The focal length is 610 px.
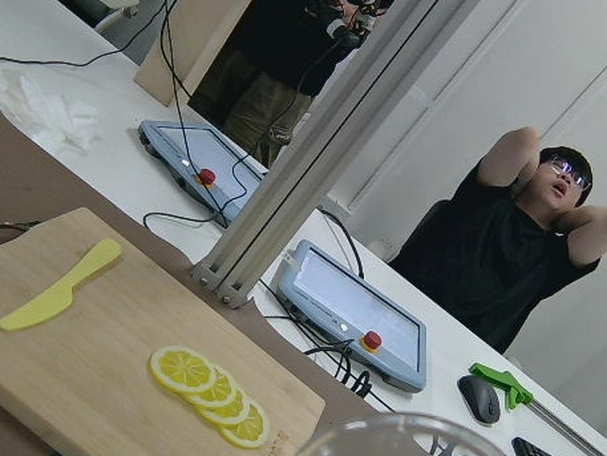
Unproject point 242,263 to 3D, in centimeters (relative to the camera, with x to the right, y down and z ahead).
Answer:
(-6.6, 3.9, 67.5)

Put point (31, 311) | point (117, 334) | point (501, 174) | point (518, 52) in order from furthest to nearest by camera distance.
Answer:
point (518, 52) → point (501, 174) → point (117, 334) → point (31, 311)

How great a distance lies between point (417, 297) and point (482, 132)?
129.0 centimetres

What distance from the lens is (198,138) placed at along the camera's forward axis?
1.218m

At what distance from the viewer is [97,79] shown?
4.022ft

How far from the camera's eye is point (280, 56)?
5.141 ft

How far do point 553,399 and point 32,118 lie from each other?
47.31 inches

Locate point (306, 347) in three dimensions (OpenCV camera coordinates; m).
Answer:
(0.004, 0.181, 0.927)

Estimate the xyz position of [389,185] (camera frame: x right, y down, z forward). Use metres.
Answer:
(0.367, -0.180, 2.595)

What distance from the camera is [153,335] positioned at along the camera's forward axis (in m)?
0.568

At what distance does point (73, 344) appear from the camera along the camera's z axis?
0.505 m

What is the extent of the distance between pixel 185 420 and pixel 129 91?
914 millimetres

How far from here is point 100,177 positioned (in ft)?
3.135

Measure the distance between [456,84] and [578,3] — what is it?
0.515 m

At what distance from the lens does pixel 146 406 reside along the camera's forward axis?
0.500m

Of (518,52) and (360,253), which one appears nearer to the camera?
(360,253)

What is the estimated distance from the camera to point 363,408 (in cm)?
70.4

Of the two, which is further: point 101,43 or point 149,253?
point 101,43

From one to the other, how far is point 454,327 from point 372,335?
45.0 centimetres

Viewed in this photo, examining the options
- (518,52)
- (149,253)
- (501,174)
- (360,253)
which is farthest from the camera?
(518,52)

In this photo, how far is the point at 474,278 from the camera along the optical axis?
66.34 inches

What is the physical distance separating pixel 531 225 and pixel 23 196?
1.421m

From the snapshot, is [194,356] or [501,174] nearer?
[194,356]
